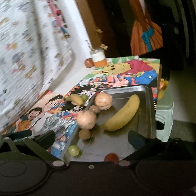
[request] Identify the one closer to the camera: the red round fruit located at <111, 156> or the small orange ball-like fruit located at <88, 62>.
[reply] the red round fruit
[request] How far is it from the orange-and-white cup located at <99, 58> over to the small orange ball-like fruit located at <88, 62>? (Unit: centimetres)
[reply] about 10 centimetres
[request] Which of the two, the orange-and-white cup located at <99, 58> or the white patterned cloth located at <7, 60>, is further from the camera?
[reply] the orange-and-white cup
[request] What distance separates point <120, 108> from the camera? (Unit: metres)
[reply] about 0.33 metres
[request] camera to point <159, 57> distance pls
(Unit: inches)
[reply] about 45 inches
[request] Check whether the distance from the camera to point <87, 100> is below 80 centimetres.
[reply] yes
